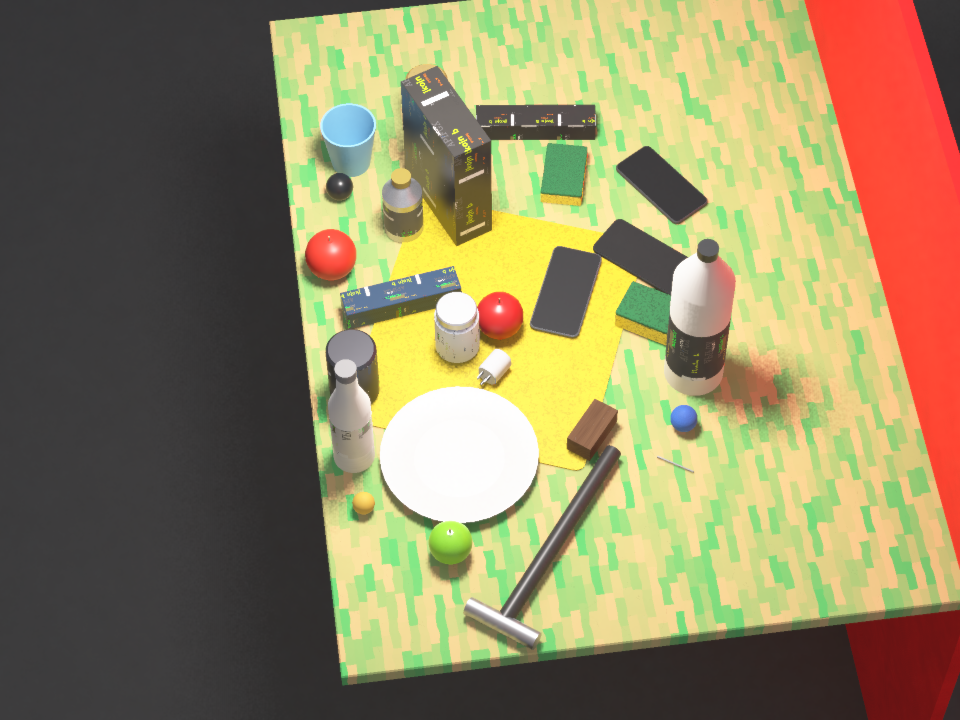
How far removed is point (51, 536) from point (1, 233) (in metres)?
0.695

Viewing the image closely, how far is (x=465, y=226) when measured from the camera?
3.656 m

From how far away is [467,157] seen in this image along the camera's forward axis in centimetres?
351.9

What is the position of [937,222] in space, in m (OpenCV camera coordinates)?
(0.625, -0.188, 3.280)

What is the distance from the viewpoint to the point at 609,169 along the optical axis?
377.0 cm

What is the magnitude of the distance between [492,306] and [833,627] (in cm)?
104.3

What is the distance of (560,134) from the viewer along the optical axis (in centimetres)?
379.0

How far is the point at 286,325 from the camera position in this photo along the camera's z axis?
456.1cm

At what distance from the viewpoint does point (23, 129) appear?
482.8cm

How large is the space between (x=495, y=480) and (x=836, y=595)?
1.674 feet

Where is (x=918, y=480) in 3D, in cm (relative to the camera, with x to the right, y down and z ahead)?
(63.1, 17.3, 345.5)

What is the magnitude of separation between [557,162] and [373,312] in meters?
0.399

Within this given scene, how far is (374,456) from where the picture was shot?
348.1 centimetres

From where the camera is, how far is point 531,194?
374.4 centimetres

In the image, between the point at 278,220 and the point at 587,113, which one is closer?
the point at 587,113

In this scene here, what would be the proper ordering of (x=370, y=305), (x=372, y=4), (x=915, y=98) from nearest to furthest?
(x=915, y=98) < (x=370, y=305) < (x=372, y=4)

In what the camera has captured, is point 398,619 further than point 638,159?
No
